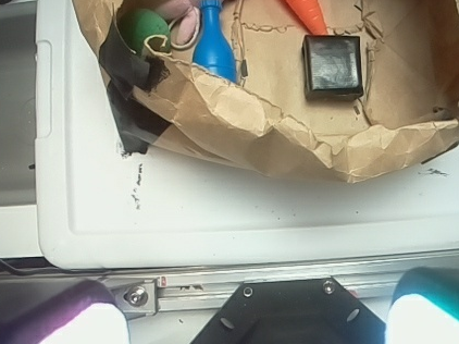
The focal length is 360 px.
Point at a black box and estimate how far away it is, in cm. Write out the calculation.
Position in the image: (331, 56)
Edge pixels: (332, 36), (332, 97)
Apparent size = 97 - 36 = 61 px
Real size ≈ 4.7 cm
Distance = focal length · real size / apparent size = 360 · 4.7 / 61 = 27.7 cm
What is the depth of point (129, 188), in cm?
28.6
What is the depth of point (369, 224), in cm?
27.5
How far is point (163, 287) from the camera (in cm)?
28.0
